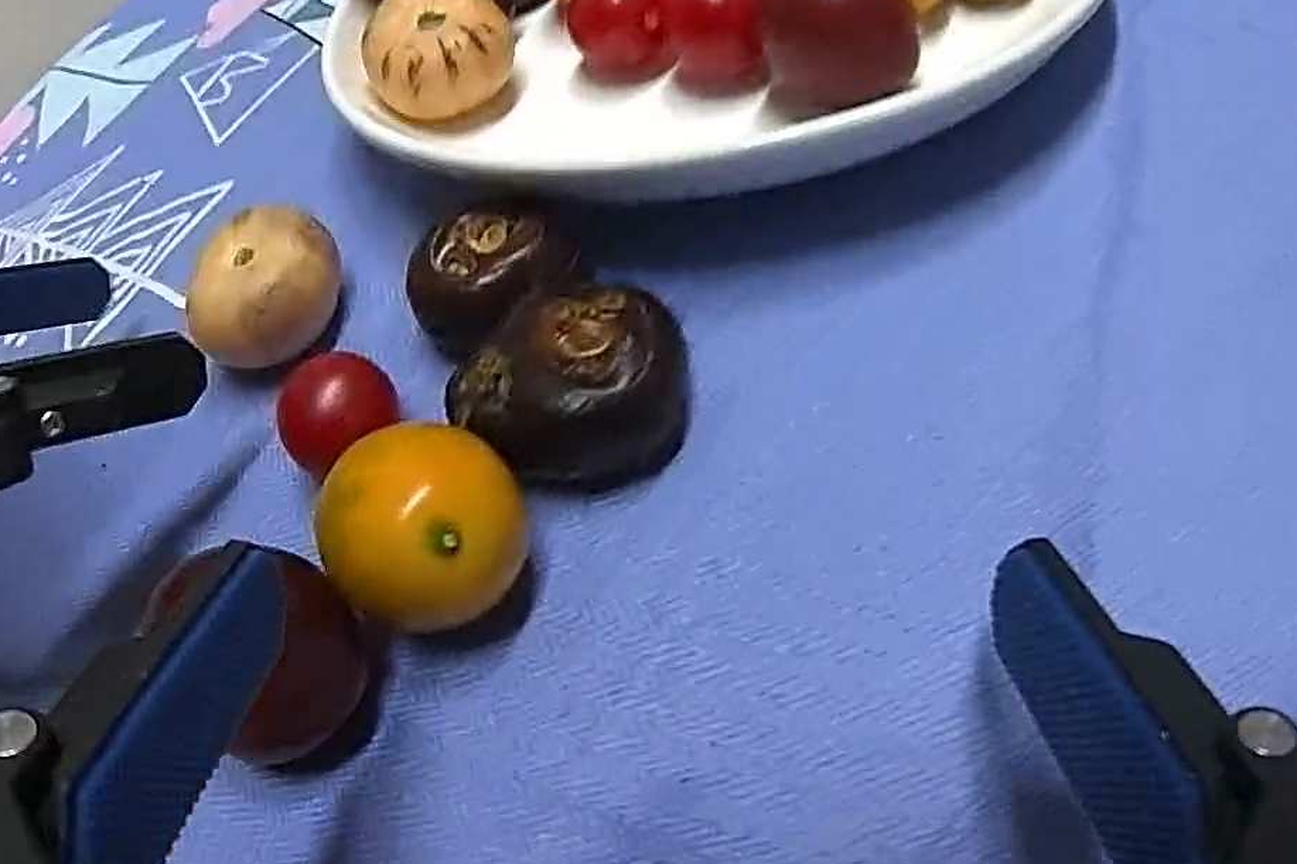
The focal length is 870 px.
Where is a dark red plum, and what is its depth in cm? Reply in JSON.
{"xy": [311, 673], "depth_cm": 12.6}
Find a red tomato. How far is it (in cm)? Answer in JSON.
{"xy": [335, 412], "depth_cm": 16.9}
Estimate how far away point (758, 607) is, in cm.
14.2
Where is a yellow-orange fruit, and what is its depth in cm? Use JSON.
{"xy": [425, 528], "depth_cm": 13.2}
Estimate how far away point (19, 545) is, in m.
0.192
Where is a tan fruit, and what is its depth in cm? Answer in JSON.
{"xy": [265, 287], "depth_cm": 19.4}
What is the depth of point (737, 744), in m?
0.126
